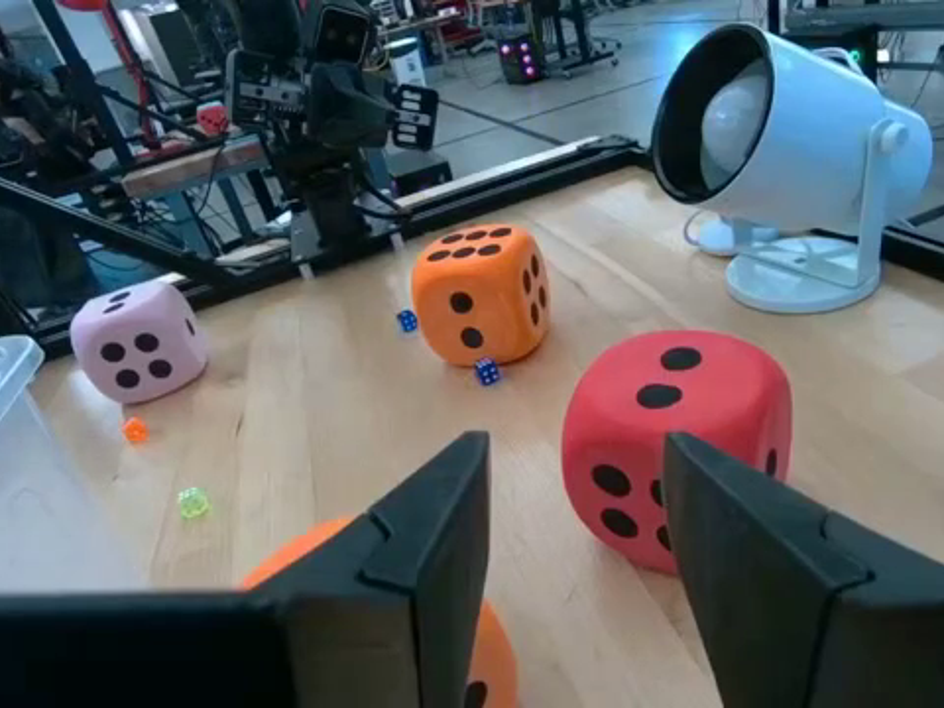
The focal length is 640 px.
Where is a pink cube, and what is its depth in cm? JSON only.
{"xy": [140, 347], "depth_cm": 52.0}
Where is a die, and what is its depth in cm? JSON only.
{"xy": [673, 382], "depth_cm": 26.2}
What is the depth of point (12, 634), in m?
0.035
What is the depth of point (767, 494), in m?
0.081
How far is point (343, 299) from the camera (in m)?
0.640
